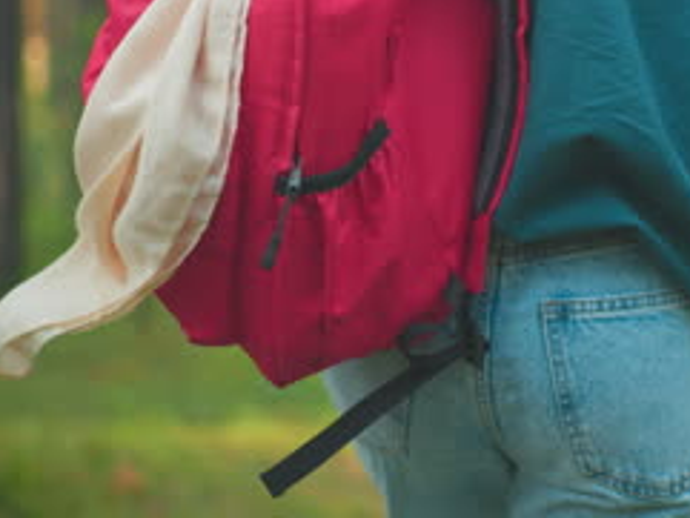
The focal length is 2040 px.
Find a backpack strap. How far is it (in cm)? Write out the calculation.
Position in the image: (385, 396)
Edge pixels: (270, 490), (473, 321)
Span in the image = √((473 - 270)² + (490 - 321)²) = 264 px
Physical span ≈ 18.8 cm
Depth = focal length × physical span / span in the image = 2040 × 18.8 / 264 = 145.3 cm
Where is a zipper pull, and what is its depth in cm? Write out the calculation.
Position in the image: (284, 213)
Edge pixels: (267, 270), (296, 158)
Span in the image = √((296 - 267)² + (270 - 158)²) = 116 px
Physical span ≈ 7.8 cm
Depth = focal length × physical span / span in the image = 2040 × 7.8 / 116 = 137.2 cm
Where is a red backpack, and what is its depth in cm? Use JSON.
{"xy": [353, 104], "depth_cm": 139.7}
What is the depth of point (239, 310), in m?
1.43
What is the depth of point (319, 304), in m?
1.40
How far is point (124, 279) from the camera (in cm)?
142.8
